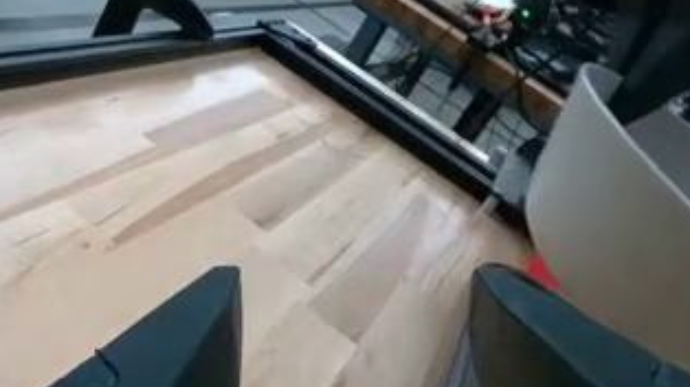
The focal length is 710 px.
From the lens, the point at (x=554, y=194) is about 29.7 centimeters away.
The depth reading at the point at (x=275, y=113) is 67.0 centimeters.
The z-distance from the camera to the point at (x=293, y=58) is 80.8 centimeters.
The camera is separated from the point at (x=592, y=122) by 27.7 centimeters.
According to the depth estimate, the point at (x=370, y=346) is 43.6 centimeters from the camera.
